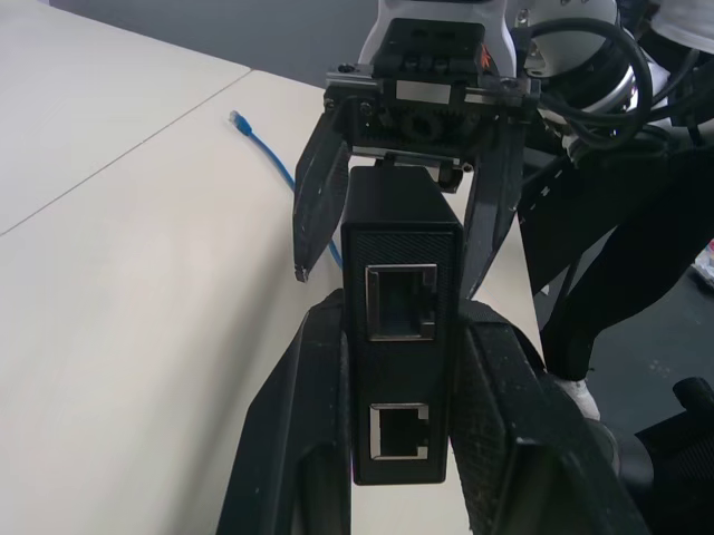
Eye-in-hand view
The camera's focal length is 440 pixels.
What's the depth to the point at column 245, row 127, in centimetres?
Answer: 46.3 centimetres
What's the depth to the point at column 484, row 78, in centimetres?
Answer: 14.2 centimetres
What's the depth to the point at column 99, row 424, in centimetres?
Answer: 21.4 centimetres
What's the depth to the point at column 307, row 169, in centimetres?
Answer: 13.9 centimetres
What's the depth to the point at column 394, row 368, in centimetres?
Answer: 7.9 centimetres
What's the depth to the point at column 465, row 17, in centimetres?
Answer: 15.5 centimetres
